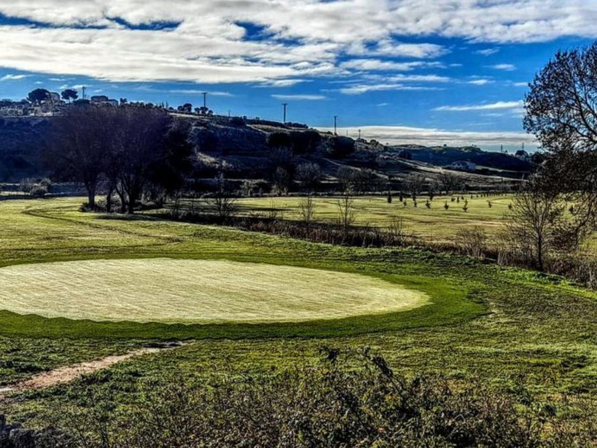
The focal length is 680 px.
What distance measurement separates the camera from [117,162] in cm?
6937

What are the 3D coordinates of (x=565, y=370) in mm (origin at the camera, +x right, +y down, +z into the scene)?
(5352, 2926, 13628)

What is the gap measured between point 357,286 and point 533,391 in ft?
44.0

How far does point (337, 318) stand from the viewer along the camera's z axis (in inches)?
751

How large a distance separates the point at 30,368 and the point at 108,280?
1204cm

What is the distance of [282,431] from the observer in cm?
701

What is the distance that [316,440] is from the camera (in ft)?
23.4

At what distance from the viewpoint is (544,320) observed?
64.1 feet

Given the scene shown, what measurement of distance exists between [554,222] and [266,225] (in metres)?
22.7

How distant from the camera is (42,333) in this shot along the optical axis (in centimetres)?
1636

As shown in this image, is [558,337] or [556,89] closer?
[558,337]

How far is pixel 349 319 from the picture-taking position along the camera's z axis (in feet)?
61.9

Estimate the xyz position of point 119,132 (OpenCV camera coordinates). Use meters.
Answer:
(-18.30, -9.37, 70.06)

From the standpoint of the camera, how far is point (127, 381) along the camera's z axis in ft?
40.3

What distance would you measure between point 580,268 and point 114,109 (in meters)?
53.9

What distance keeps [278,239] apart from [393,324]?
22513 millimetres

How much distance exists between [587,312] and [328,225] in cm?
3397

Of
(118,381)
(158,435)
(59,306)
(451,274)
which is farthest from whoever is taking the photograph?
(451,274)

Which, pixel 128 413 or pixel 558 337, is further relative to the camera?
pixel 558 337

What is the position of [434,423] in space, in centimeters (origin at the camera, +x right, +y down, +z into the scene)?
(149, 219, 750)

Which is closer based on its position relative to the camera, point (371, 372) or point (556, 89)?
point (371, 372)

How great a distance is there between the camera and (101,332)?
1652 centimetres

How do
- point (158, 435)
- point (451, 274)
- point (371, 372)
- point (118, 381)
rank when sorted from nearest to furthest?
point (158, 435), point (371, 372), point (118, 381), point (451, 274)
